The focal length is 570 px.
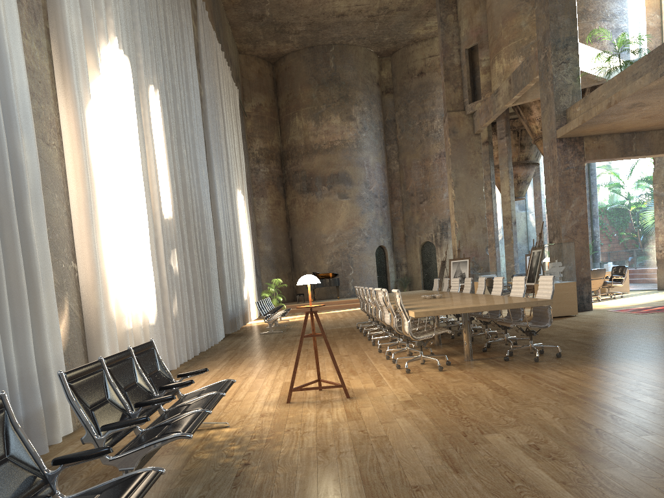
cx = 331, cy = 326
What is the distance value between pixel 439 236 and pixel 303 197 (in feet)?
21.3

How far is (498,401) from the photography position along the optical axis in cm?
509

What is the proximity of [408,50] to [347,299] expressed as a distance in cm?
1189

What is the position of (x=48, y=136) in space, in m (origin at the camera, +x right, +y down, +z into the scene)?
(-2.71, -1.81, 5.45)

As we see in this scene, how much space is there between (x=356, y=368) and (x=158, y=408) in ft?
12.1

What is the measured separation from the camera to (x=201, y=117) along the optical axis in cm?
1298

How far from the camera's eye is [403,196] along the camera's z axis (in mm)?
27527

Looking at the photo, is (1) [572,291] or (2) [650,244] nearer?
(1) [572,291]

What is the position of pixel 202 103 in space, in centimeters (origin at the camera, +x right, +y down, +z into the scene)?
(-327, -563, 1442)

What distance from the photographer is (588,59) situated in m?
14.0

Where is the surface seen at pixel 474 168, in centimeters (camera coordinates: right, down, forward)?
(484, -537, 1938)

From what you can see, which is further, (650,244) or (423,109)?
(650,244)

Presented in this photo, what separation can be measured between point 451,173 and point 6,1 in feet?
54.1

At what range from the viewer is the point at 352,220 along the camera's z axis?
1017 inches

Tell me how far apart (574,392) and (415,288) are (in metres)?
22.6

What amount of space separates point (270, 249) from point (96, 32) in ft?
65.1

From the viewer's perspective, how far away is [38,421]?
4.34m

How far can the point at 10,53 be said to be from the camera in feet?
14.5

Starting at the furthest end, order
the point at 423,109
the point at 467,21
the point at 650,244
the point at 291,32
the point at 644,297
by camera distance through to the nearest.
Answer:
1. the point at 650,244
2. the point at 423,109
3. the point at 291,32
4. the point at 467,21
5. the point at 644,297

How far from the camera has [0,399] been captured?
2.54m

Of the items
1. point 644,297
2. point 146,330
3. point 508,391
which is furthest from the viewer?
point 644,297

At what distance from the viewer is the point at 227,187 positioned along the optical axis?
16.3 m

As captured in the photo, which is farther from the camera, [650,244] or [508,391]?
[650,244]
